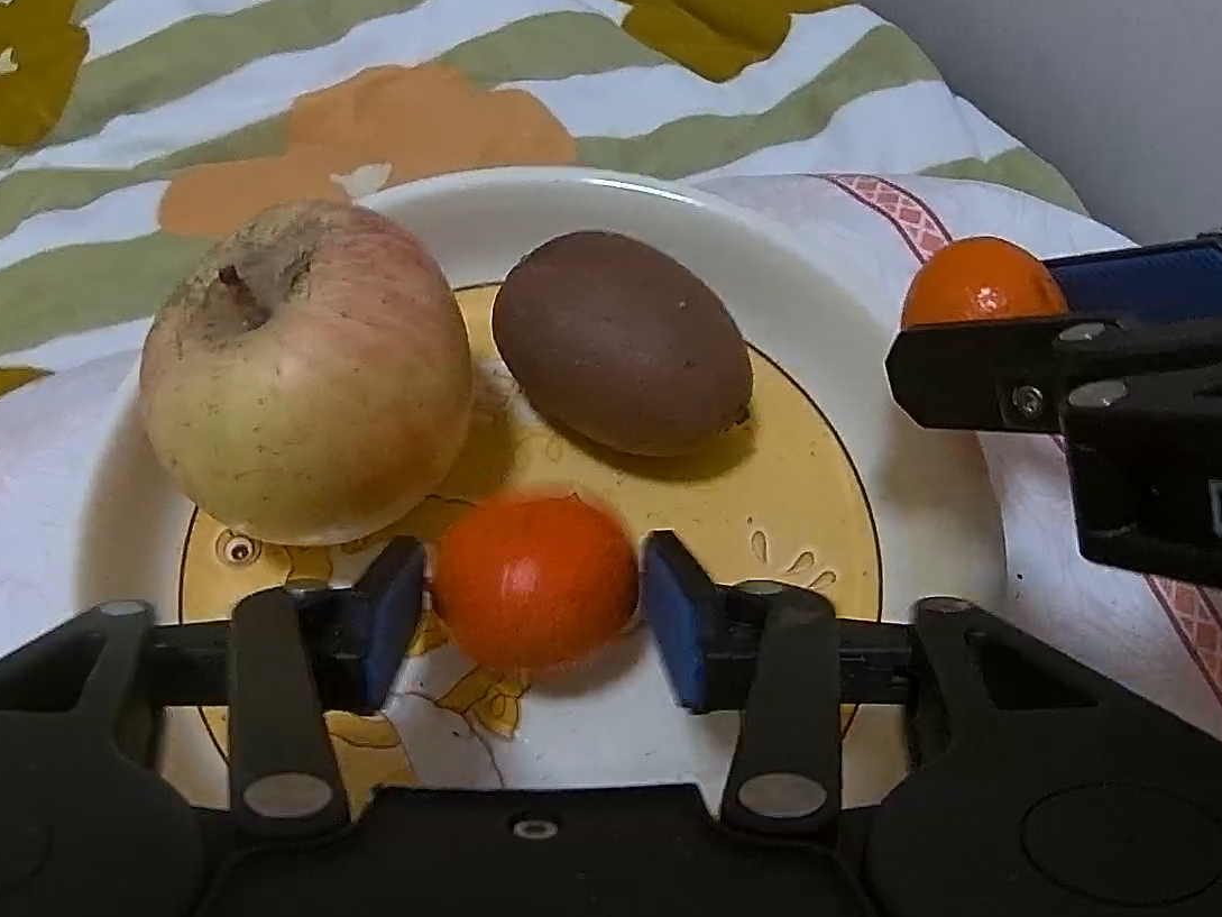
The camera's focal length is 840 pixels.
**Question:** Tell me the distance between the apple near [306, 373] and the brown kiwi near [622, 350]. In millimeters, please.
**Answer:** 70 mm

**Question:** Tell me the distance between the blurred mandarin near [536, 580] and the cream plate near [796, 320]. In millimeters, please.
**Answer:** 106 mm

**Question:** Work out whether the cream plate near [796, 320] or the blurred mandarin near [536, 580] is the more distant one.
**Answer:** the cream plate

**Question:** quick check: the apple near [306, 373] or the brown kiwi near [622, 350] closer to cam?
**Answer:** the apple

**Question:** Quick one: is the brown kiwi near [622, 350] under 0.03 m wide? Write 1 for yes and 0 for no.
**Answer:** 0

